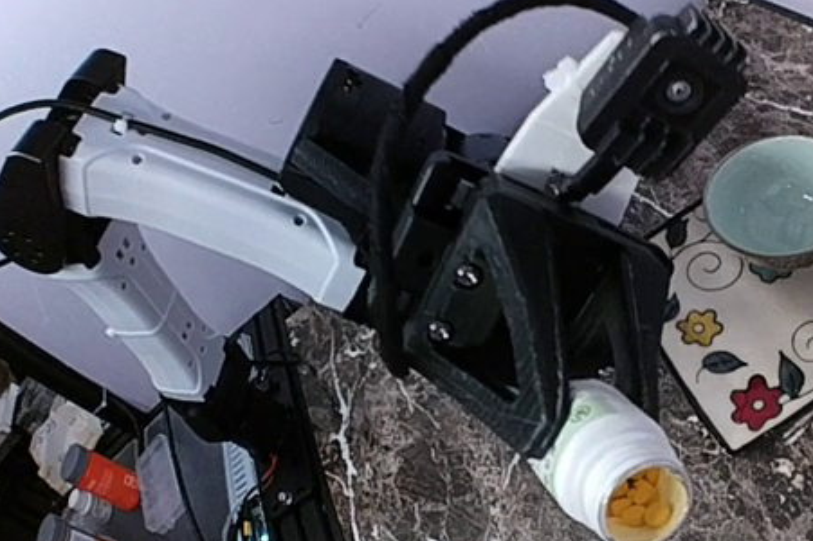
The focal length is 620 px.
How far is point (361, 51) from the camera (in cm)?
61.9
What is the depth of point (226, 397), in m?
0.52
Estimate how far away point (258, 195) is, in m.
0.30
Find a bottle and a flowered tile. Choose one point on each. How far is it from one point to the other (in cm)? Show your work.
Bottle: pixel (612, 471), depth: about 12.9 cm
Flowered tile: pixel (756, 339), depth: about 42.8 cm
Difference across the image: about 16.8 cm
Depth difference = 42.8 - 12.9 = 29.9 cm
Total distance = sqrt(difference across the image^2 + depth difference^2) = sqrt(16.8^2 + 29.9^2) = 34.3 cm
